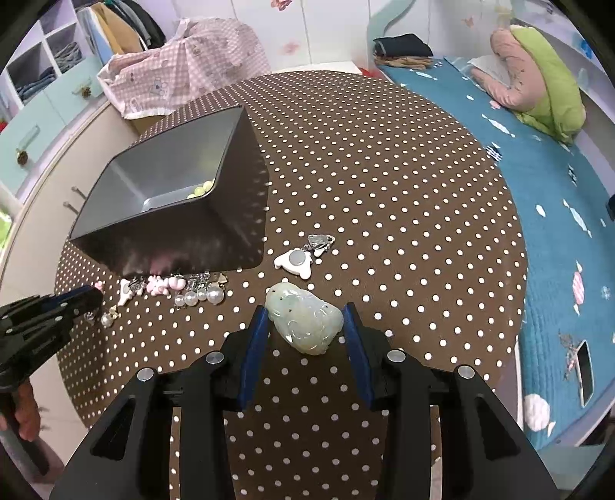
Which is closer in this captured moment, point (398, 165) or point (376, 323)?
point (376, 323)

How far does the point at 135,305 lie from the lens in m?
0.159

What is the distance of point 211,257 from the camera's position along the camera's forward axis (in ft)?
0.469

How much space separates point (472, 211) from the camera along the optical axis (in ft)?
0.486

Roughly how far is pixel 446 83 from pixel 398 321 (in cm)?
137.2

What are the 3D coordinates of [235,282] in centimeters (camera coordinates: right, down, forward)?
(-4.5, 1.8, 15.4)

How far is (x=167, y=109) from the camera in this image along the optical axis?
71.8 cm

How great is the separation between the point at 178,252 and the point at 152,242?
1.8cm

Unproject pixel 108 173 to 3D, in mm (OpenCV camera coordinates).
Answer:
(-182, -77, 158)

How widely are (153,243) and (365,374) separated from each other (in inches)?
5.27

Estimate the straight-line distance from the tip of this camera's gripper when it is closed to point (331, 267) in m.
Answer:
0.038

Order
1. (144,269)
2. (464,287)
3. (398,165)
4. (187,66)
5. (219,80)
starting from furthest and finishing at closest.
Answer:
(219,80), (187,66), (398,165), (144,269), (464,287)

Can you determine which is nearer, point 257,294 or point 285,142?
point 257,294

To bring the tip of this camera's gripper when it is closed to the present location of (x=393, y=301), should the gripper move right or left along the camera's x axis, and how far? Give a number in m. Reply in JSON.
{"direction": "right", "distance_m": 0.052}

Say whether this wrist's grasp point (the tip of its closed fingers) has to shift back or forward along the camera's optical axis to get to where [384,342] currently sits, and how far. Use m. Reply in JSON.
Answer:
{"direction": "back", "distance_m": 0.045}

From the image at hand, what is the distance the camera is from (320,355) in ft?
0.405

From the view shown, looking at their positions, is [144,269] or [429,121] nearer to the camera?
[144,269]

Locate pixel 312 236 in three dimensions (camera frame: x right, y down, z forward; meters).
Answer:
(0.006, -0.013, 0.154)

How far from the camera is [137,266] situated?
15.0cm

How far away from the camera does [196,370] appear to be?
0.217 ft

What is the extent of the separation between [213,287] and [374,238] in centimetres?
11.0

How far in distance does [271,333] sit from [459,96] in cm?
127.3

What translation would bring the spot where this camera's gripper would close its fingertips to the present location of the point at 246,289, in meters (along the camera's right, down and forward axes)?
(-0.038, -0.015, 0.021)

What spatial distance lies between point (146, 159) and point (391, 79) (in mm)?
1268

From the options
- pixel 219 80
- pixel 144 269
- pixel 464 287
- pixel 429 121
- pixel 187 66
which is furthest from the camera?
pixel 219 80

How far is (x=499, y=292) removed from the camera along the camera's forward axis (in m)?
0.116

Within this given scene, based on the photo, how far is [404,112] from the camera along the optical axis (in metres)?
0.223
